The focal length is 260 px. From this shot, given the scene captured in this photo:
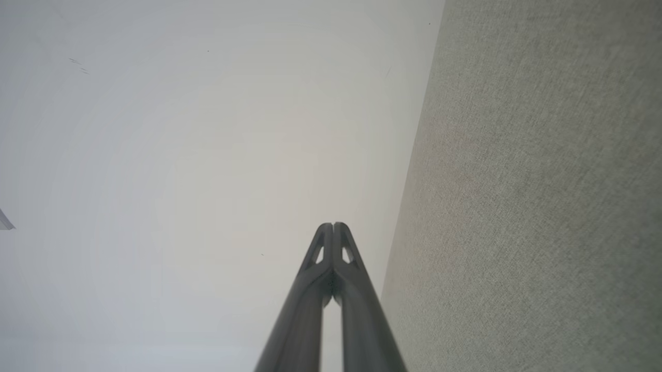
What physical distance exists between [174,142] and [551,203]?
22.47 inches

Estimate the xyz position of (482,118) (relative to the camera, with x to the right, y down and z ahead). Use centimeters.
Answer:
(12.1, -5.5, 20.0)

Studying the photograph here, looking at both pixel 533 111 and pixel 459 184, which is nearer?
pixel 533 111

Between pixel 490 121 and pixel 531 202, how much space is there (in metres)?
0.071

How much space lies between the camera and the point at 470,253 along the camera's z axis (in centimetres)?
21.4

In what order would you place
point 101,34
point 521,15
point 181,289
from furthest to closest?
point 181,289 → point 101,34 → point 521,15

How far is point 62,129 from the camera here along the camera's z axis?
0.464 metres

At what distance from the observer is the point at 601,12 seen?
0.109 meters

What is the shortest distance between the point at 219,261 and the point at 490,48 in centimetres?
65.3

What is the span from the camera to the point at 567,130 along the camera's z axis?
5.05 inches

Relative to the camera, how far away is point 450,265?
0.246 meters

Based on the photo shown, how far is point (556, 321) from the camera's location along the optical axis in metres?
0.135

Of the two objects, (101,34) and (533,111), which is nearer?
(533,111)

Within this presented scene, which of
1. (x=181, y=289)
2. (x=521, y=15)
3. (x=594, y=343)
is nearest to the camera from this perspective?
(x=594, y=343)

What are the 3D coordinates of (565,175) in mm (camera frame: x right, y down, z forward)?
(124, -6, 130)

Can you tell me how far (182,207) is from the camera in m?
0.555

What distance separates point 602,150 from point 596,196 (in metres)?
0.022

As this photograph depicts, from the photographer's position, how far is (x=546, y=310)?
0.463 ft

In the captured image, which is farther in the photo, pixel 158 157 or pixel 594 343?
pixel 158 157

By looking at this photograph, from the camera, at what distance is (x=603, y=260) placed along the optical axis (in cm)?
11.2

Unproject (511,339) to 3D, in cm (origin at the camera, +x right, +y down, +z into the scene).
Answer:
(12.3, 10.4, 16.8)

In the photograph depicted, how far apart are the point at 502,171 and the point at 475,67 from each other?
0.098 metres

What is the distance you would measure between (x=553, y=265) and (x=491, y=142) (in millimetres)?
93
